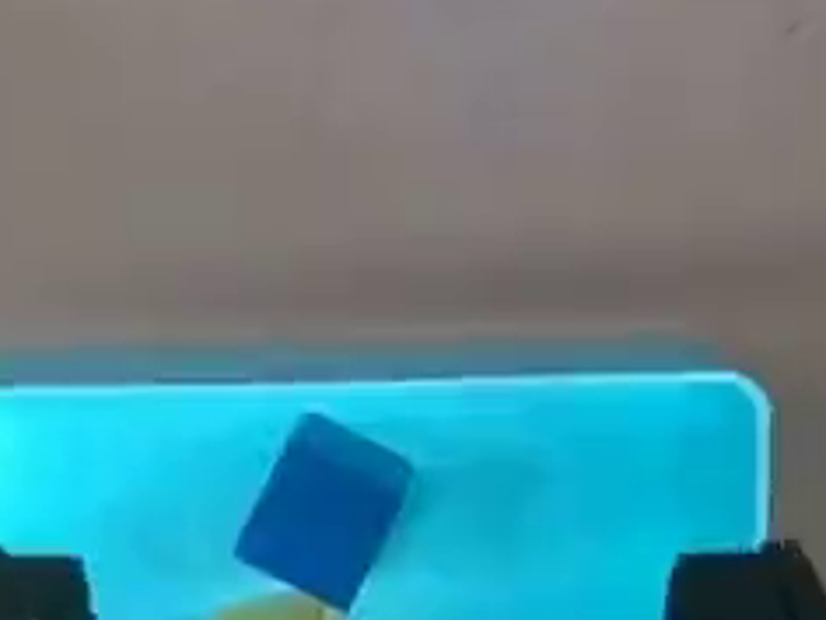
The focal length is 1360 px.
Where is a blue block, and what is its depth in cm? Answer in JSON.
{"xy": [327, 509], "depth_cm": 50.0}
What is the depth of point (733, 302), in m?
0.542
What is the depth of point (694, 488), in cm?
54.1
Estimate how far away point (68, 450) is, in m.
0.548
